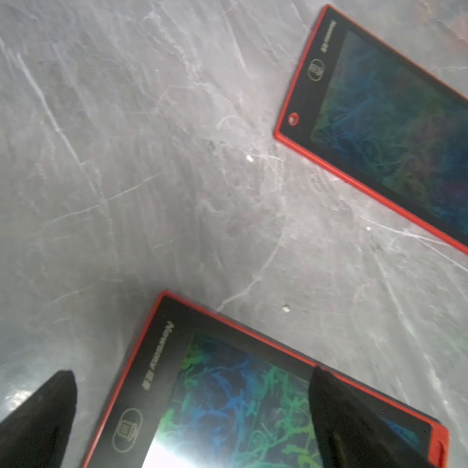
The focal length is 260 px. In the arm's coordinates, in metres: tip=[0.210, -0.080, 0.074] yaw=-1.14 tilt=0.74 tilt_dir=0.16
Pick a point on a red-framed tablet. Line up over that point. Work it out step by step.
Red-framed tablet: at (370, 117)
Going straight down, the gripper lands at: (176, 351)
Gap right in the picture ≈ 0.164 m
Gap up in the picture ≈ 0.170 m
Picture right, in the arm's axes = (cos(yaw), sin(yaw)) = (cos(-1.14), sin(-1.14)) = (0.418, -0.909)
Picture up, in the arm's axes = (-sin(yaw), cos(yaw)) = (0.909, 0.418)
Move = gap right · picture right + gap up · picture up = 0.164 · (0.418, -0.909) + 0.170 · (0.909, 0.418) = (0.223, -0.078) m
Goal = tip + move = (0.210, -0.080) + (0.223, -0.078) = (0.433, -0.158) m
Length of the move = √(0.223² + (-0.078)²) = 0.236 m
Lined up to begin with (within 0.02 m)? 0.236 ≥ 0.02, so no
